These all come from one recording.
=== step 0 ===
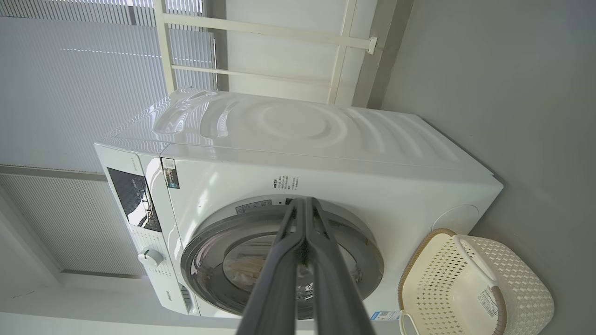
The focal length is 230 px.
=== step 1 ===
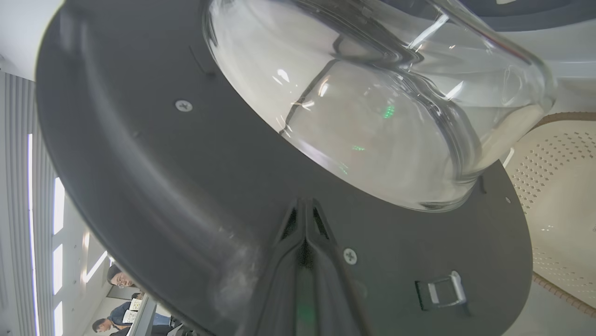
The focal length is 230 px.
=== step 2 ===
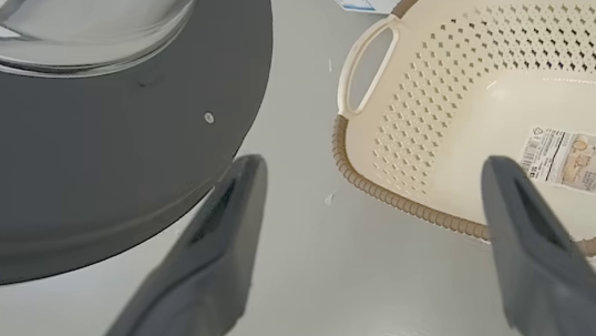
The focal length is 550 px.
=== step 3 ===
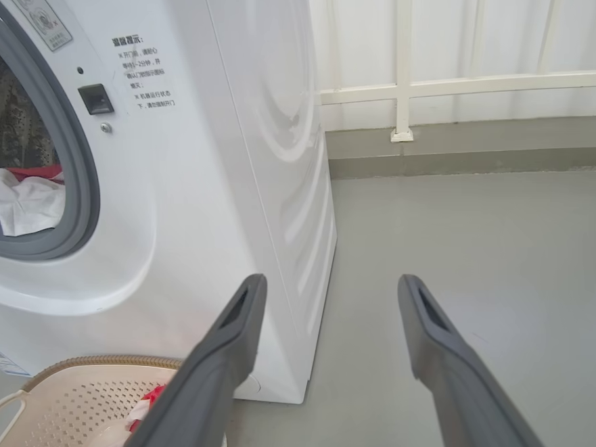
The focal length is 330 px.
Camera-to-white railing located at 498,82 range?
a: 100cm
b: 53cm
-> a
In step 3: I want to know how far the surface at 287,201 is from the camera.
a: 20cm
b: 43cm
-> b
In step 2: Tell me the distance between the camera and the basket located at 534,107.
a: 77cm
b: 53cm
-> b
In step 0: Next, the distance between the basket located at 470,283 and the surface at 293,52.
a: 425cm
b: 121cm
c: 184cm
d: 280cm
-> b
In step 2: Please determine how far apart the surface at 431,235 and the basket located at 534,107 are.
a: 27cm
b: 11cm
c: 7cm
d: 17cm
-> d
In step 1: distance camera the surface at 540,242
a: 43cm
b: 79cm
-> a
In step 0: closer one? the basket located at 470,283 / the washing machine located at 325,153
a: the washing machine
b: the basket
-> a
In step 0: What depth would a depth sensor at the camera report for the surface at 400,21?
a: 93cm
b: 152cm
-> a
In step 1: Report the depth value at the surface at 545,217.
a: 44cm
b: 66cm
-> a
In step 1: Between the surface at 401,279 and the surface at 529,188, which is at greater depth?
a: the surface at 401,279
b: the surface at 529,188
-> b
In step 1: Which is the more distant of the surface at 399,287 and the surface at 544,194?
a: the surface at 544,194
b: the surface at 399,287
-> a
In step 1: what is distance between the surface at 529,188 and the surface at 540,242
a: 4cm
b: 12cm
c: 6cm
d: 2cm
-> b
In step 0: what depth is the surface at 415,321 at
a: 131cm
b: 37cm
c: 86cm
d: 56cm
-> d
